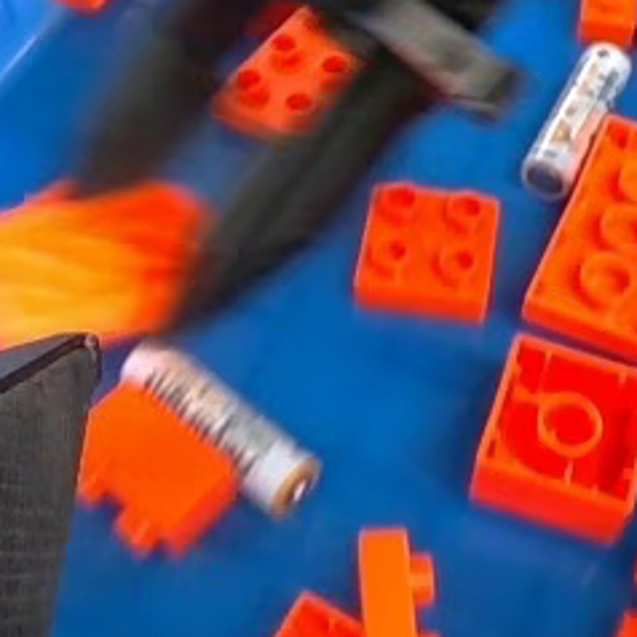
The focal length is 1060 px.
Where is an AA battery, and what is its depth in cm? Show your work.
Location: (279, 472)
Endpoints: (131, 351), (303, 496)
Apparent size = sqrt((303 - 131)**2 + (496 - 351)**2) = 225 px
True size ~ 4.6 cm
Depth = focal length * true size / apparent size = 1060 * 4.6 / 225 = 21.7 cm
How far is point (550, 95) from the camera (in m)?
0.271
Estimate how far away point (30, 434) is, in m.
0.083
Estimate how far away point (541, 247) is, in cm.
24.3
